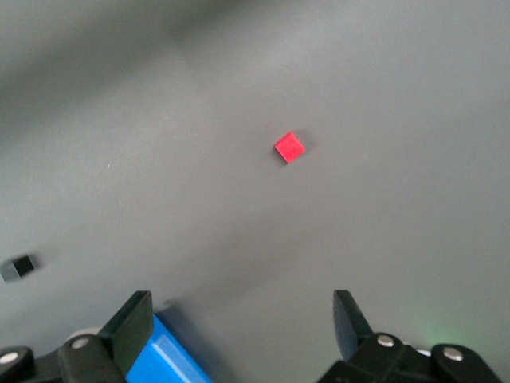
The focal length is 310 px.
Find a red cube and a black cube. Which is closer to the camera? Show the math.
Red cube: at (288, 146), depth ~ 52.0 cm
Black cube: at (19, 266), depth ~ 59.9 cm
Compare the depths: 52.0 < 59.9
Closer: red cube
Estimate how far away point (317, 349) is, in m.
0.636
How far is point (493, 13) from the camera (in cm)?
47.8
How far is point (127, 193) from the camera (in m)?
0.561
